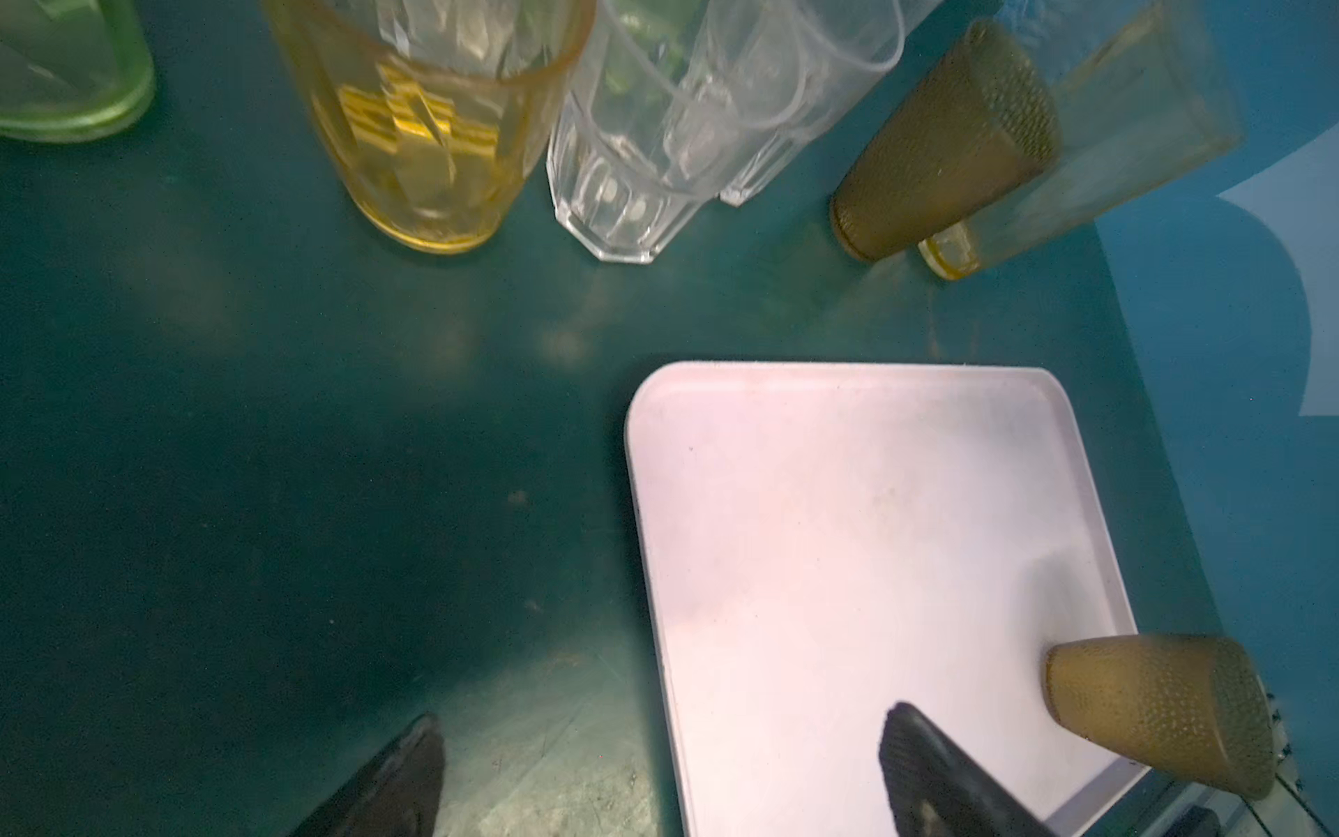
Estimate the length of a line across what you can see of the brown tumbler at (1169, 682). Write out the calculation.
Actual size ≈ 6.8 cm
Edge pixels: (1147, 763), (1183, 635)
Size in pixels = √((1183 − 1147)² + (763 − 635)²) = 133 px
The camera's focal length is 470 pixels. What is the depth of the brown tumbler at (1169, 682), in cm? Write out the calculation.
Distance from the camera = focal length × actual size / size in pixels = 470 × 6.8 / 133 = 24.0 cm
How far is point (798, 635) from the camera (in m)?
0.226
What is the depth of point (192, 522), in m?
0.138
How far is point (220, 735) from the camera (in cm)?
13.2
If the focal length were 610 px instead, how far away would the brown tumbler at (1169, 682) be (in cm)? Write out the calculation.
Distance from the camera = focal length × actual size / size in pixels = 610 × 6.8 / 133 = 31.2 cm
